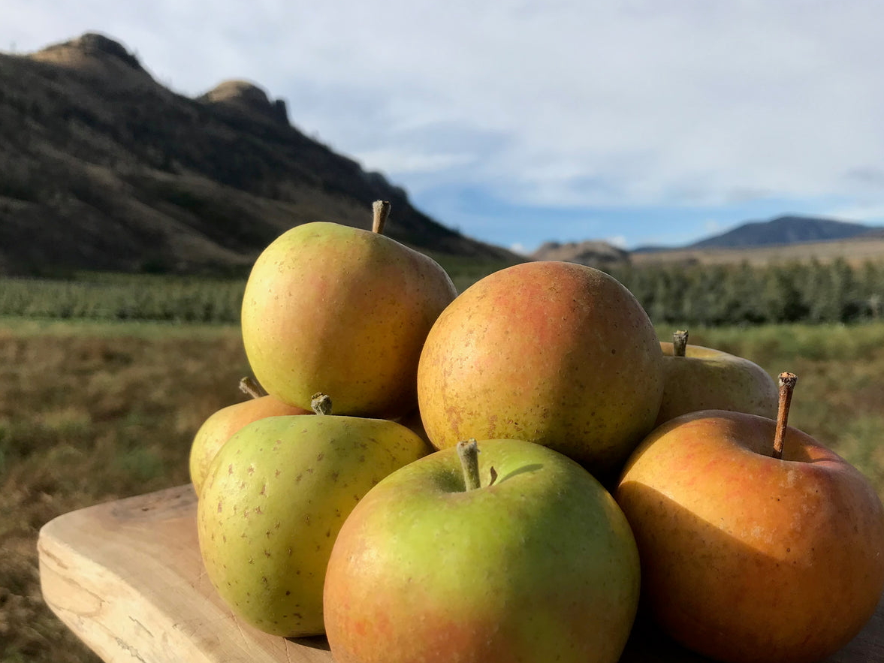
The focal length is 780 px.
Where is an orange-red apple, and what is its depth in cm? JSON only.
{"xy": [754, 540], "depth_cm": 18.8}
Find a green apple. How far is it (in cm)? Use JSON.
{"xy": [481, 594], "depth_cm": 16.4}
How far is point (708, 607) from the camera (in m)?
0.195
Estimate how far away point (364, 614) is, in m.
0.172
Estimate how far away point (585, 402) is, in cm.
21.5
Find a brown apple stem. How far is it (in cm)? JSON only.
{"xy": [783, 411], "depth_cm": 20.8}
